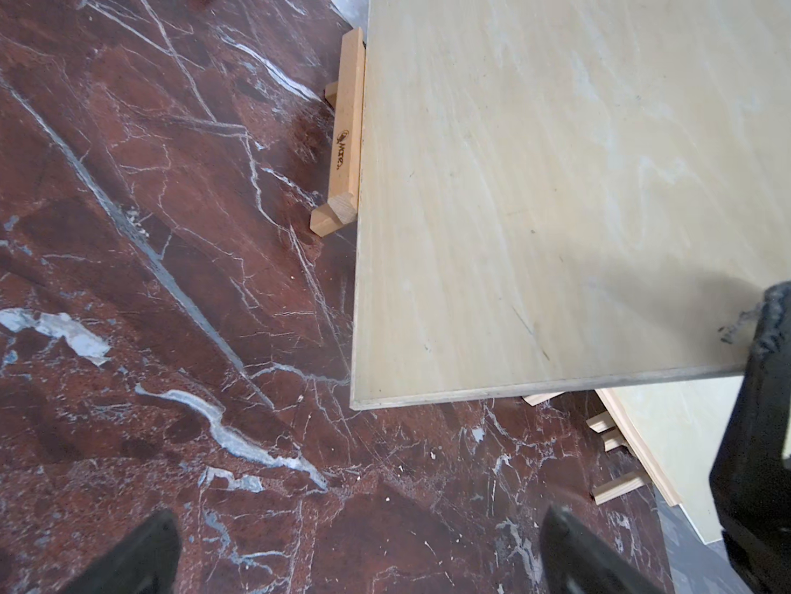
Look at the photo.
Sideways distance, fingertips to the board seen at <619, 163> in inches? Count right as positive.
=> +5.4
Compute the depth of the board seen at <619, 163> in camera coordinates. (in inches)
=> 7.5
